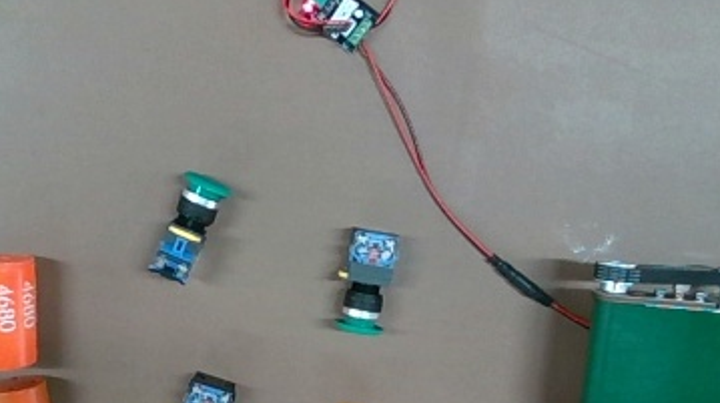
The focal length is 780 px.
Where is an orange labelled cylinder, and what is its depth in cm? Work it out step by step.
Position in the image: (3, 281)
Endpoints: (4, 255), (4, 369)
Span in the image = 369 − 255 = 114 px
Actual span ≈ 8.4 cm
Depth = focal length × actual span ÷ span in the image = 780 × 8.4 ÷ 114 = 57.5 cm
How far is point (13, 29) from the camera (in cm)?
57.8
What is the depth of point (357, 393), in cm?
61.6
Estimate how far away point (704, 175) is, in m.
0.593
